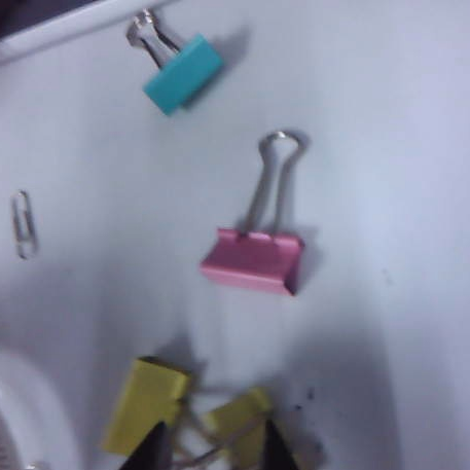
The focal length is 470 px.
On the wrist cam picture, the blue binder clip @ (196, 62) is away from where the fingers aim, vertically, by 2.1 inches up.
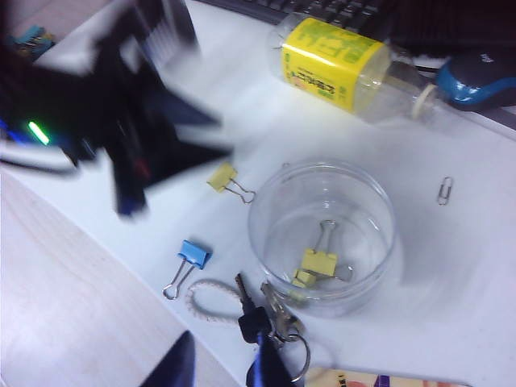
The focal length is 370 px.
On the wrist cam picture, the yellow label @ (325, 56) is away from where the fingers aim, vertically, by 0.5 inches up.
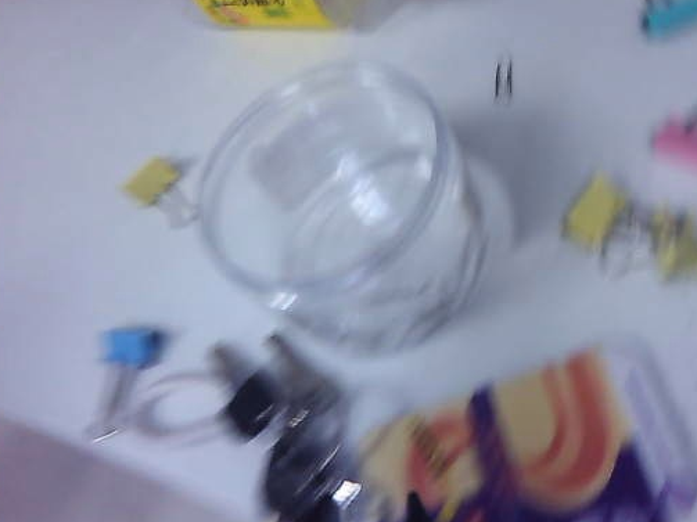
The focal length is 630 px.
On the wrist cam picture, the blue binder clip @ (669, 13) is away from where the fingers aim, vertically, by 1.0 inches up.
